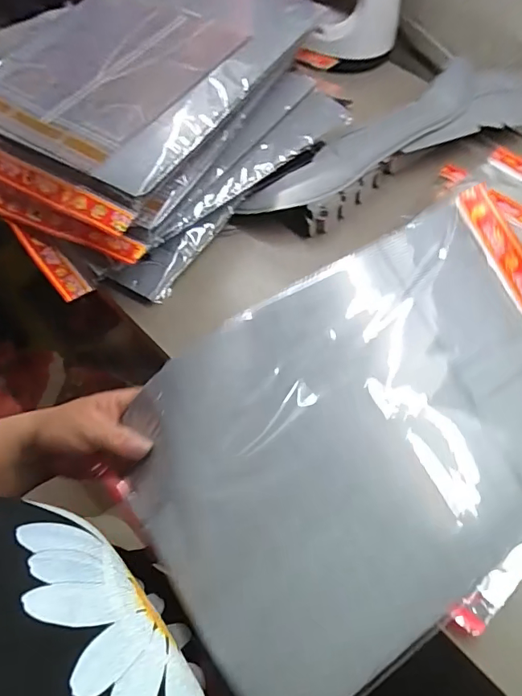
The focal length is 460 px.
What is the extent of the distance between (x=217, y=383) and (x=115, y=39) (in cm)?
52.3

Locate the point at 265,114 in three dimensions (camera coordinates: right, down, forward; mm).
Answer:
(9, -278, 661)

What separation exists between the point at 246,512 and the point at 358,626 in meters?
0.116

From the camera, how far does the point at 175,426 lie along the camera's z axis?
346mm

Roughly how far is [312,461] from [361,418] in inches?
2.05

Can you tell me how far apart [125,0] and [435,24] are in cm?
52.0

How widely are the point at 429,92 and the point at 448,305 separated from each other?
44.4 centimetres

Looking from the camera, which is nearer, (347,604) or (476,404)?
(347,604)

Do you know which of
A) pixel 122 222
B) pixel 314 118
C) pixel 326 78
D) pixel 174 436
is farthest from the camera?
pixel 326 78

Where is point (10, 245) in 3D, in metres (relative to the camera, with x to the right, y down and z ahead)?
(-0.754, -0.277, 1.533)

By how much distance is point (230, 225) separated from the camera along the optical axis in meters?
0.615

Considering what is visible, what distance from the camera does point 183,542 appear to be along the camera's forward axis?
312 millimetres

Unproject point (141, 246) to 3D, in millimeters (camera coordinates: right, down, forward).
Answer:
(-123, -96, 525)

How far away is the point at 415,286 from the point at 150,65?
0.445m

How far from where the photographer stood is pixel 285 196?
0.609m

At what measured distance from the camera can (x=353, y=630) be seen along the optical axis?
288mm

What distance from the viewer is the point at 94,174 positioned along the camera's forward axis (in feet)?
1.689

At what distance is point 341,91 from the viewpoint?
76.0 cm

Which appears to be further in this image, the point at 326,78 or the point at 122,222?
the point at 326,78

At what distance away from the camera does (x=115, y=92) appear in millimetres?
598

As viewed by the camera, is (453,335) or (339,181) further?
(339,181)

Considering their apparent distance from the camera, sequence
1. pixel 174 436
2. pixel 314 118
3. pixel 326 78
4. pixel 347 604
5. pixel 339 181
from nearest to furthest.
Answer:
1. pixel 347 604
2. pixel 174 436
3. pixel 339 181
4. pixel 314 118
5. pixel 326 78

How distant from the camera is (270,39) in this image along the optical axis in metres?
0.663
